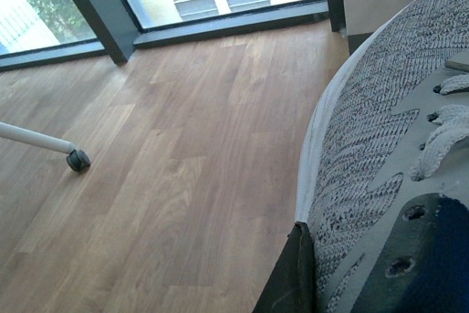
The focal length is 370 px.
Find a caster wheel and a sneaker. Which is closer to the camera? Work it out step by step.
Caster wheel: at (78, 161), depth ≈ 101.8 cm
Sneaker: at (415, 295), depth ≈ 5.9 cm
Depths: 5.9 < 101.8
Closer to the camera: sneaker
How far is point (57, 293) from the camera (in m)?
0.749
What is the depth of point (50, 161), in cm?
110.4
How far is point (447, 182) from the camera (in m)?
0.074
